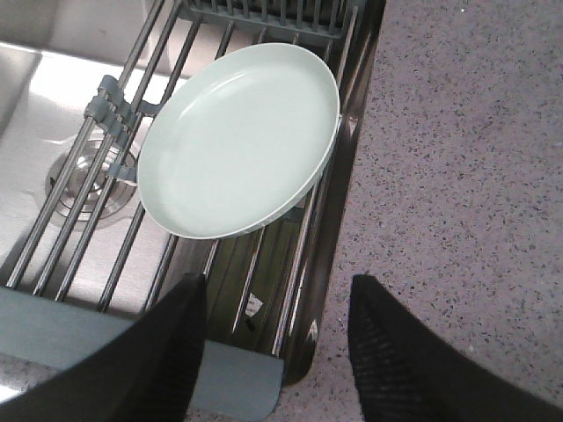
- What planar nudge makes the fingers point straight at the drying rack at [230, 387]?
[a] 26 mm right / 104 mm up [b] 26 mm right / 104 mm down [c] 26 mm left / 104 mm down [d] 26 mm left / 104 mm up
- c
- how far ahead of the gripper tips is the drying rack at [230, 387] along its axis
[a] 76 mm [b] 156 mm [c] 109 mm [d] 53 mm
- a
